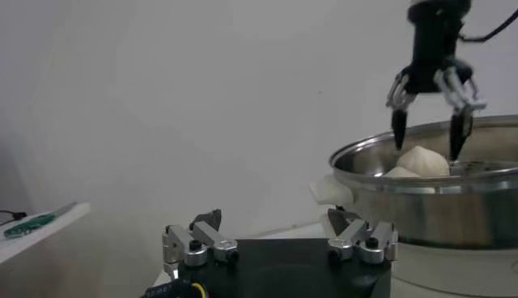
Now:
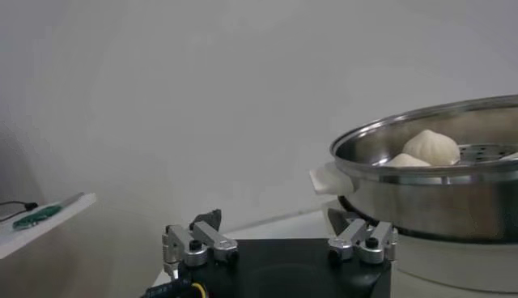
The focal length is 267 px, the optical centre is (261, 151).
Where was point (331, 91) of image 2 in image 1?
[326, 108]
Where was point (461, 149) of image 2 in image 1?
[450, 165]
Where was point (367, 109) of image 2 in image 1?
[360, 126]
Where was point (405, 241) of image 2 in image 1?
[402, 248]
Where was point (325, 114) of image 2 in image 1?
[320, 130]
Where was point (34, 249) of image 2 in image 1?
[19, 260]
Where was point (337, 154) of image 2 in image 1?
[335, 165]
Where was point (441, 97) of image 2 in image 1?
[429, 117]
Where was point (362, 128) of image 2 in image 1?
[358, 143]
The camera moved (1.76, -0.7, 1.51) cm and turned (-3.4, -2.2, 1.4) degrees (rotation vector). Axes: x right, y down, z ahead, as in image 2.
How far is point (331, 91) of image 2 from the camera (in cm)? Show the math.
Same point in image 1: (326, 108)
Lens distortion: small
With the camera's turn undone = (326, 108) rotated by (3.4, 2.2, -1.4) degrees = (337, 89)
Parallax in x = 337 - 331 = 6 px, too small to triangulate
Depth by eye ≈ 62.7 cm
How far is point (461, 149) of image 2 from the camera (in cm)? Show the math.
Same point in image 1: (450, 165)
Lens distortion: small
With the camera's turn undone = (450, 165) rotated by (3.4, 2.2, -1.4) degrees = (466, 144)
Parallax in x = 466 - 461 = 5 px, too small to triangulate
Depth by eye ≈ 42.8 cm
